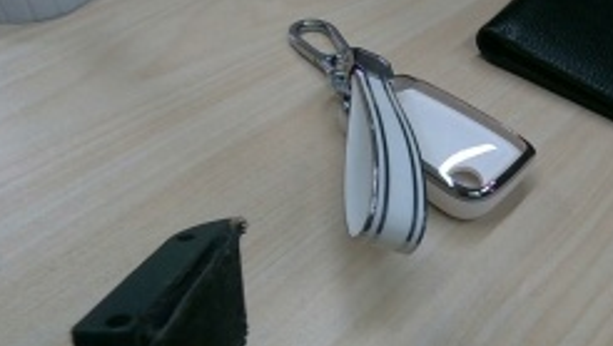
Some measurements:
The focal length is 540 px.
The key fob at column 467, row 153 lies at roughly 183 millimeters from the camera.
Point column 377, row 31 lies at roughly 255 millimeters from the camera.
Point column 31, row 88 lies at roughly 223 millimeters from the camera.
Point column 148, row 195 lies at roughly 188 millimeters from the camera.
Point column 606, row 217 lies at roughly 180 millimeters from the camera.
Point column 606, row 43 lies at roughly 230 millimeters from the camera.
